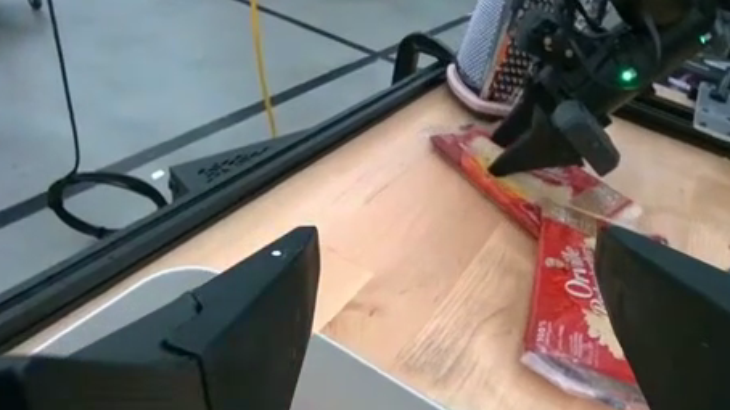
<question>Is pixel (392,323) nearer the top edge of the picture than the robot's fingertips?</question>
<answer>No.</answer>
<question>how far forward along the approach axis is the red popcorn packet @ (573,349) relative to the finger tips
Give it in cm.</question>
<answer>Only counting the approach direction, the red popcorn packet @ (573,349) is forward of the fingertip plane by 14.6 cm.</answer>
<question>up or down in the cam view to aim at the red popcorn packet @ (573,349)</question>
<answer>Aiming the end effector at the red popcorn packet @ (573,349) requires, in the camera image, a move down.</answer>
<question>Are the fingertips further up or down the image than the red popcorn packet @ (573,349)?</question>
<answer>In the image, the fingertips appear further up.</answer>
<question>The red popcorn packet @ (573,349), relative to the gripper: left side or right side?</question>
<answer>Relative to the end effector, the red popcorn packet @ (573,349) falls on the right.</answer>
